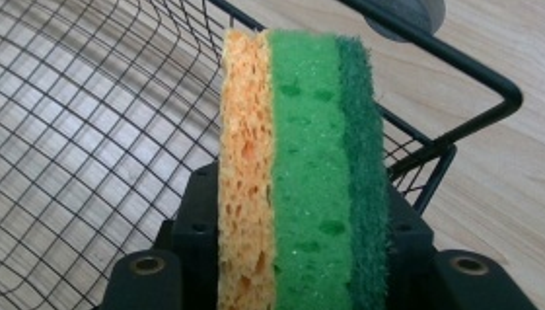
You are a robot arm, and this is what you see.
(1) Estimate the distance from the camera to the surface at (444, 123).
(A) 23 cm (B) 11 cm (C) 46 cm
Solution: (A)
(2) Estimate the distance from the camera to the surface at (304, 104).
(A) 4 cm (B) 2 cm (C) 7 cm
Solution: (C)
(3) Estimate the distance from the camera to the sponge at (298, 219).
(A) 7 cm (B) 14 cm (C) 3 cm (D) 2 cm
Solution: (A)
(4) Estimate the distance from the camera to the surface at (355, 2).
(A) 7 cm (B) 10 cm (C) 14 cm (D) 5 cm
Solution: (B)
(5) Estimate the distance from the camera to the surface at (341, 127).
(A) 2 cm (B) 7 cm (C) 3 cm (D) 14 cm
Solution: (B)
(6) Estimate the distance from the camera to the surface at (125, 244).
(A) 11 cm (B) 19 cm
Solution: (B)
